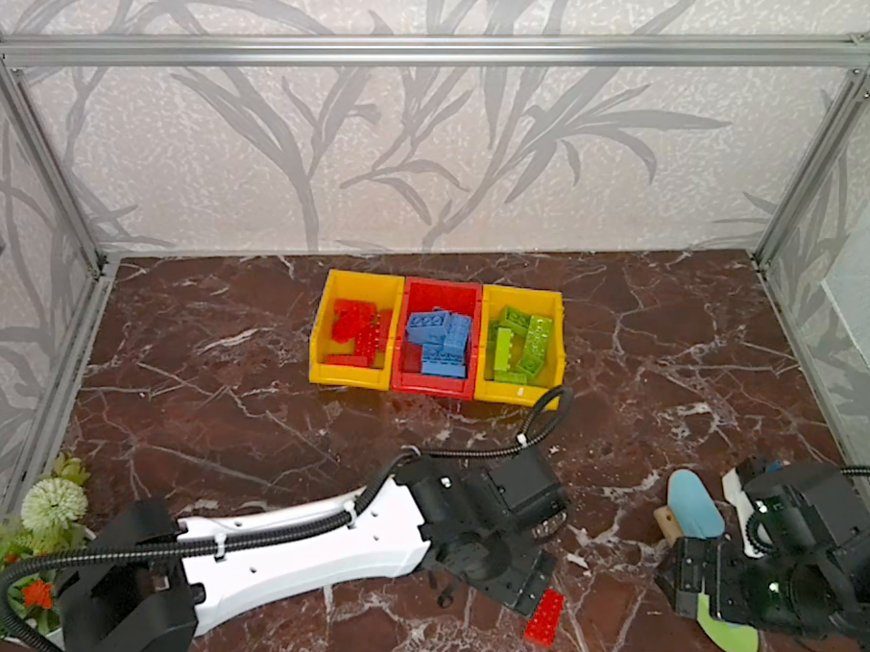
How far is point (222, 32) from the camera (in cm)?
95.5
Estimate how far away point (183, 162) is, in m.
1.123
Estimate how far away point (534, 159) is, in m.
1.132
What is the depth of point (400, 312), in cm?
106.5
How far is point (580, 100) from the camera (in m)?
1.048
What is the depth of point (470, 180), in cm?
116.1
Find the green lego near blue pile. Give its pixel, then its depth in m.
(538, 336), 1.090 m
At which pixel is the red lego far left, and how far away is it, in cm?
(373, 341), 108.5 cm
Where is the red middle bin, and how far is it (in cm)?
(420, 295), 111.2 cm
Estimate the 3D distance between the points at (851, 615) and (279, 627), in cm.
60.3
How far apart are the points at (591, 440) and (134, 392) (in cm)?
67.4
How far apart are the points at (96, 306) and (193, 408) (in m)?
0.300
